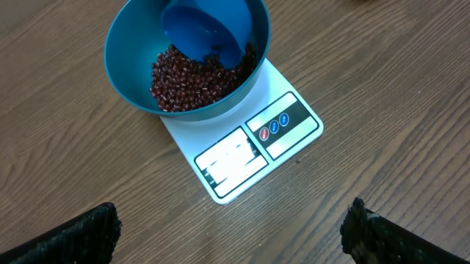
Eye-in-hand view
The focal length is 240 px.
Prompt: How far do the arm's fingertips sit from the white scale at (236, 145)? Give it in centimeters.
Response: 18.0cm

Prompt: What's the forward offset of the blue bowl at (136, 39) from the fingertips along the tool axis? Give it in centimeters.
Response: 21.9cm

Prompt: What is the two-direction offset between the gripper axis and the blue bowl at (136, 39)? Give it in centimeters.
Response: 11.3cm left, 4.9cm up

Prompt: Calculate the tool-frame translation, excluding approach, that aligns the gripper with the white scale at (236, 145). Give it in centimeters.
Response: 0.1cm right, 6.2cm down

